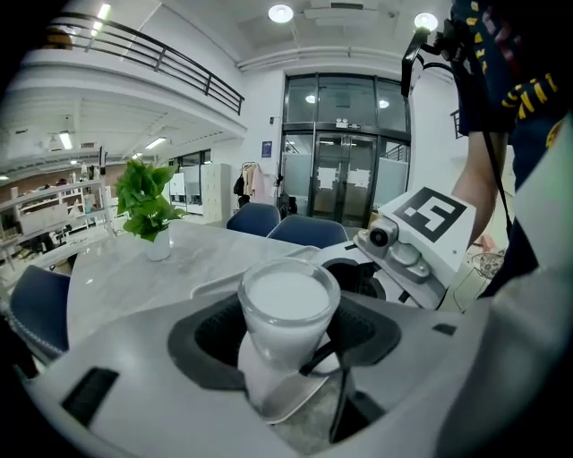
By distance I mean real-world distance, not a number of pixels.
Straight-line distance, pixel 326,144 to pixel 331,214: 193cm.
Of the two, pixel 352,180 and pixel 184,188, the farther is pixel 184,188.
The distance from pixel 352,180 to pixel 184,188 is 589cm.
By my estimate, pixel 326,144 is 323cm from the camera.
The depth of pixel 204,159 exceeds that of pixel 331,214 by 79cm.
In camera coordinates, pixel 206,216 has a depth of 409cm.
From the viewpoint of this photo, pixel 337,212 is 363cm away.
